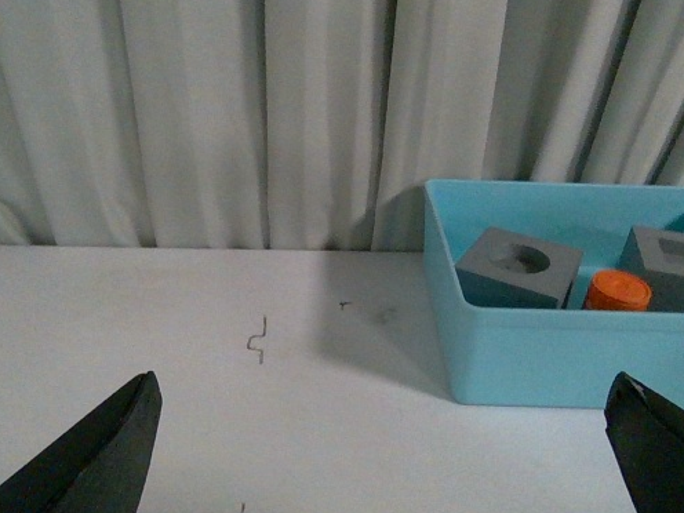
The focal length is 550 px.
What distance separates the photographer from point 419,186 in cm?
60.8

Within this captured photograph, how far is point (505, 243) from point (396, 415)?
190mm

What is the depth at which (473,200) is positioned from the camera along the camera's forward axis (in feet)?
1.98

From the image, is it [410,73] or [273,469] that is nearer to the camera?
[273,469]

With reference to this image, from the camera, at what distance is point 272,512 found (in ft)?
1.19

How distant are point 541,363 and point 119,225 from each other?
0.47 meters

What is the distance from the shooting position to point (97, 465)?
75 millimetres

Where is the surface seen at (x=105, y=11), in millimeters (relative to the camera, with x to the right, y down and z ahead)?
(-219, -227, 502)

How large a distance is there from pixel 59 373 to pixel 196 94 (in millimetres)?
290

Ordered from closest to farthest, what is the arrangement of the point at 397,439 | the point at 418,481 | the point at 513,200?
the point at 418,481 < the point at 397,439 < the point at 513,200

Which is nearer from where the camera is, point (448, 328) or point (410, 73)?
point (448, 328)

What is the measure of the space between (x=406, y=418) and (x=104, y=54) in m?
0.44

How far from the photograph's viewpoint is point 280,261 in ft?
2.09

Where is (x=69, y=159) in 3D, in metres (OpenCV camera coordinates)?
(-0.288, -0.103, 0.570)

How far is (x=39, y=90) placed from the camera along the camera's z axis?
524mm

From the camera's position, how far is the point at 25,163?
1.917 feet

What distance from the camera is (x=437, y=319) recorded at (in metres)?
0.52

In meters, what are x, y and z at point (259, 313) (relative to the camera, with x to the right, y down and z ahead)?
(-0.082, 0.057, 0.550)

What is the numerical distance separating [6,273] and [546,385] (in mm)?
565

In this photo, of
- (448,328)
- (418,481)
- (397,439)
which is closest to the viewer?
(418,481)

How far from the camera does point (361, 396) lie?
1.504 feet

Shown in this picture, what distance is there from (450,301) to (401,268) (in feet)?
0.60

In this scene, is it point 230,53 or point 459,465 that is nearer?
point 459,465
